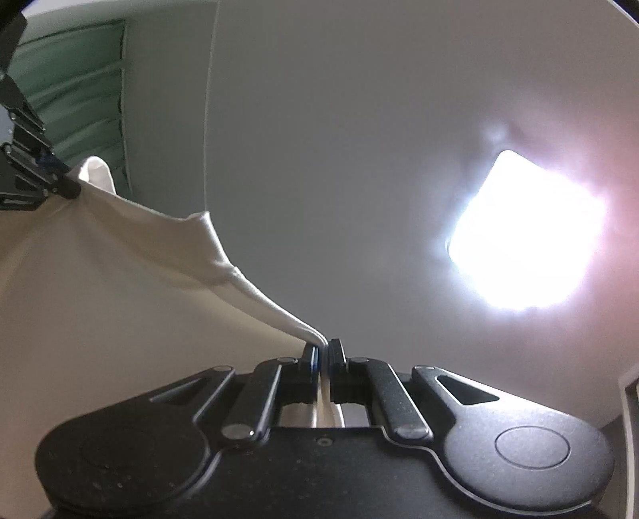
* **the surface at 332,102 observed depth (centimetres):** 98.7
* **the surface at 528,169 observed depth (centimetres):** 86.9
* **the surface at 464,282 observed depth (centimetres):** 126.5
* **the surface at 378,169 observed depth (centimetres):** 111.1
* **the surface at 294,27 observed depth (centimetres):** 80.5
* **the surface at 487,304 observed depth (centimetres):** 127.5
